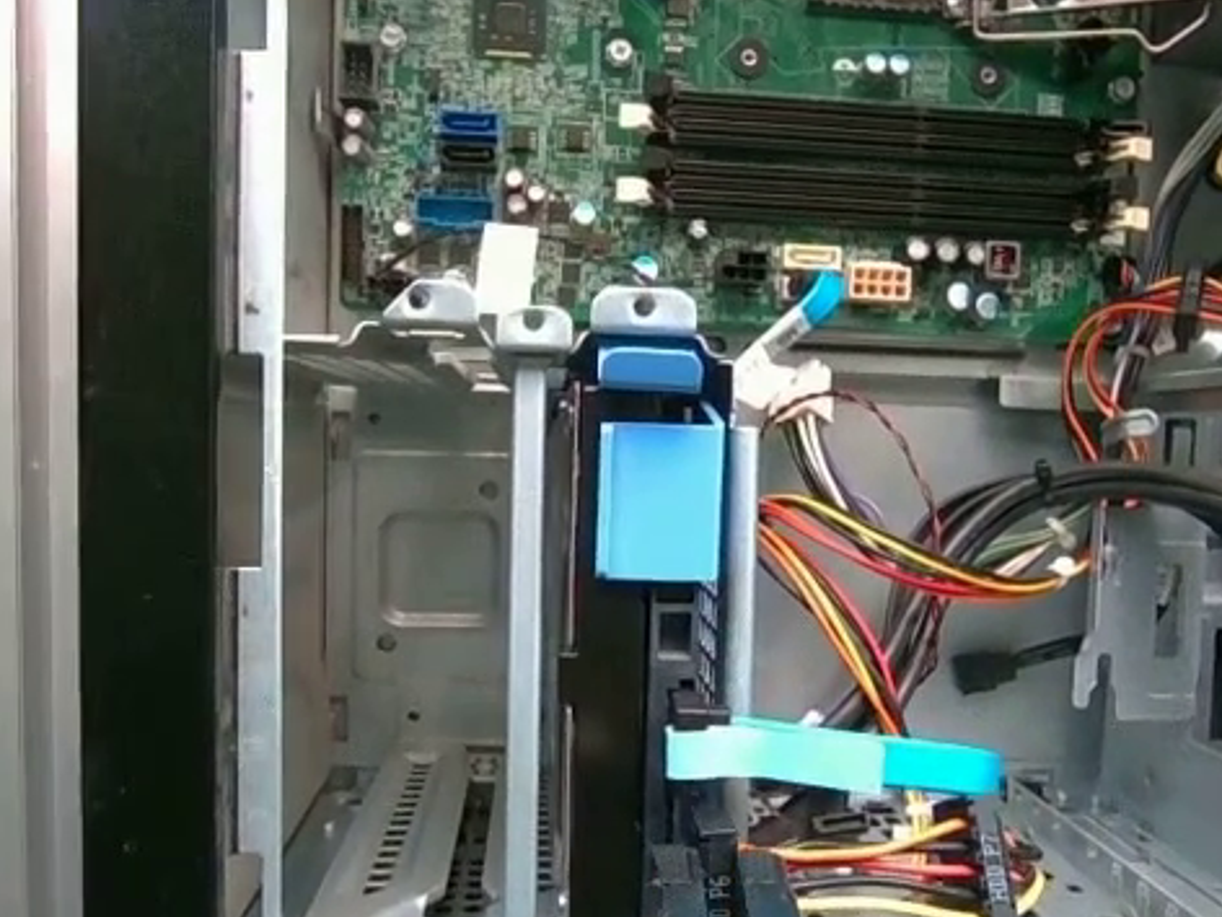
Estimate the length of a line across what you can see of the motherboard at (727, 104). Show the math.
Real size: about 24.1 cm
Opposite edges: (340, 104), (1135, 104)
Apparent size = 1135 - 340 = 795 px
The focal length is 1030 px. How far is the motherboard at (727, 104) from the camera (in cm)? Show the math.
Distance = focal length * real size / apparent size = 1030 * 24.1 / 795 = 31.2 cm
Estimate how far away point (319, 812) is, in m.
0.28
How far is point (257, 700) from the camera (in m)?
0.15
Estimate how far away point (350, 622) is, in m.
0.32
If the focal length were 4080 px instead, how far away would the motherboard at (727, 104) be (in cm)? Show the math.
Distance = focal length * real size / apparent size = 4080 * 24.1 / 795 = 123.7 cm
